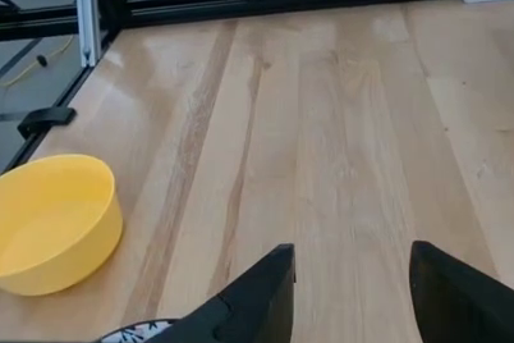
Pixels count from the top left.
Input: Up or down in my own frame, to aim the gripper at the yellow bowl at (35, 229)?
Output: Down
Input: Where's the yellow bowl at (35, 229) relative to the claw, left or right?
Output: Left
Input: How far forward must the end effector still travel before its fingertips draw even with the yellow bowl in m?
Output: 0.216 m
